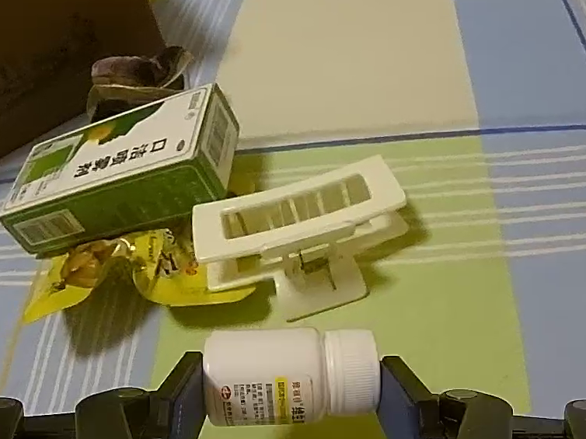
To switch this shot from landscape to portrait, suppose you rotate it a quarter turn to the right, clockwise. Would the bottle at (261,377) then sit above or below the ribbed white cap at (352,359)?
above

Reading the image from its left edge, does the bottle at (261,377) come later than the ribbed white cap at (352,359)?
no

